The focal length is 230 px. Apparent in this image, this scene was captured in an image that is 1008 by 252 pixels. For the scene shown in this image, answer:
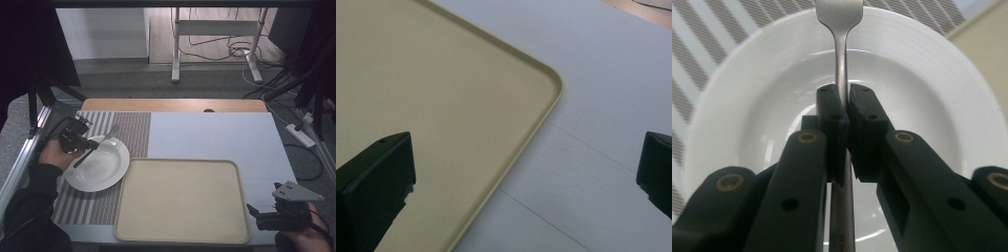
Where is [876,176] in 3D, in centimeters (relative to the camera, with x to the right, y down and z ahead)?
(1.4, 2.0, 8.9)

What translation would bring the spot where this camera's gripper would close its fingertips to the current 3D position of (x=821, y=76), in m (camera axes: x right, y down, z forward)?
(-0.012, -0.031, 0.059)

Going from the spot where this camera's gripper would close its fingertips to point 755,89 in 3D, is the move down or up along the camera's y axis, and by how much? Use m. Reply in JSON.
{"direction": "up", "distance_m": 0.019}

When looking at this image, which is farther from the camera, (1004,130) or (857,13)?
(1004,130)

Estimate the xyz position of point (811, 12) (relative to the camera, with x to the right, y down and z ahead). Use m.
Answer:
(-0.020, -0.077, 0.153)

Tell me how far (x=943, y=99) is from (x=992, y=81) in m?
0.066

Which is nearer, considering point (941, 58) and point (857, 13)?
point (857, 13)

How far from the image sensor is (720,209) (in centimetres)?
5.3

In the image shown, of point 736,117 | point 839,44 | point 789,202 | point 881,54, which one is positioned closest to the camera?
point 789,202

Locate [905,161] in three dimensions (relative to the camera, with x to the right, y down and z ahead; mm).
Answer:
(19, 10, 69)

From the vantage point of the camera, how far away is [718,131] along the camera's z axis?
14.0 centimetres

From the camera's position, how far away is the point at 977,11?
204 millimetres

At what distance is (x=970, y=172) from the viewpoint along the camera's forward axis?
6.38 inches

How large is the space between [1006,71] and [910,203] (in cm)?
19.5

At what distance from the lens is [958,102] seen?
165 mm

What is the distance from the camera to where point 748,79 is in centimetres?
14.7

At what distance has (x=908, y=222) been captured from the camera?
2.54 inches

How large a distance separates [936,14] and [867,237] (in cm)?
19.4

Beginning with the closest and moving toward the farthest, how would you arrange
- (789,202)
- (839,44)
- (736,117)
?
(789,202) < (839,44) < (736,117)

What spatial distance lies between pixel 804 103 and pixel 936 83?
3.78 inches

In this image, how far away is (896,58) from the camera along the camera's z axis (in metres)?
0.165

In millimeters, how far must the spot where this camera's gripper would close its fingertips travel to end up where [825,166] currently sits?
39

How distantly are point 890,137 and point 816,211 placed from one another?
40 mm

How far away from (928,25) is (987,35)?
0.050 meters

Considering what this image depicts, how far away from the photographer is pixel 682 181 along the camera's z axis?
6.41 inches

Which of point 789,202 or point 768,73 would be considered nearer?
point 789,202

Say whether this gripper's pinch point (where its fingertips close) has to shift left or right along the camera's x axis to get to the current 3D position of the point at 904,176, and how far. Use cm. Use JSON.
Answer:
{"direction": "right", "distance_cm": 2.0}
